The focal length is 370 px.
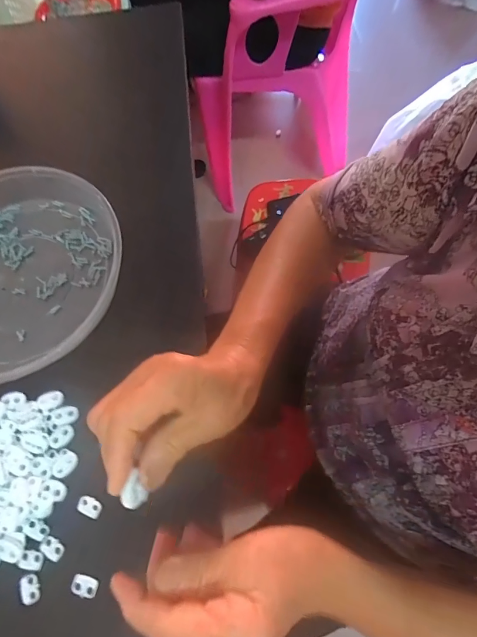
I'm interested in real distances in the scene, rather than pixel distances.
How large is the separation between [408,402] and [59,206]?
41.5 cm

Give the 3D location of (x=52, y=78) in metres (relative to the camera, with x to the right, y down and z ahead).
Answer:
(-0.308, -0.397, 0.611)

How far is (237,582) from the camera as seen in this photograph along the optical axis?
20.4 centimetres

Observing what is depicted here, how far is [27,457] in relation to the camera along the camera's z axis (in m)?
0.316

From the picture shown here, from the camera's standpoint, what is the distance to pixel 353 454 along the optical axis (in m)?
0.367

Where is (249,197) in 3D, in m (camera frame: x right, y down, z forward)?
(0.025, -0.264, 0.804)

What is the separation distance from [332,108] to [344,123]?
0.091 metres

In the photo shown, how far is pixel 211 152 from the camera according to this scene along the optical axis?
1188mm

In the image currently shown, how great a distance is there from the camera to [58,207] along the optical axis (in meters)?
0.426

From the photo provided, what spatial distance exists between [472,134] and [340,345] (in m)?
0.239

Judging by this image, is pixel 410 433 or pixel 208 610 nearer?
pixel 208 610

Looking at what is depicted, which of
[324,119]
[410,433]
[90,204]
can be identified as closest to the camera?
[410,433]

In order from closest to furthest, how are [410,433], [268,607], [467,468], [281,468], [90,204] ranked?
[268,607]
[467,468]
[410,433]
[90,204]
[281,468]

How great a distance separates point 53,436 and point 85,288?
148 mm

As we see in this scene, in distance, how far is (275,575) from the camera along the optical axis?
0.204 meters

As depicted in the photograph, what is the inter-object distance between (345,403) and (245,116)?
1.393 metres

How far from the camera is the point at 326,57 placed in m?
1.002

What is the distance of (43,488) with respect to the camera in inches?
12.13

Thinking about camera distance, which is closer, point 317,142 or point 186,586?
point 186,586

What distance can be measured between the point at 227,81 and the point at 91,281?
2.721 feet

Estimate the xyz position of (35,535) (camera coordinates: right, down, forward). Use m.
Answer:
(-0.164, 0.175, 0.297)

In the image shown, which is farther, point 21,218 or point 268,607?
point 21,218

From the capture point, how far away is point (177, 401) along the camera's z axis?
21.9 centimetres
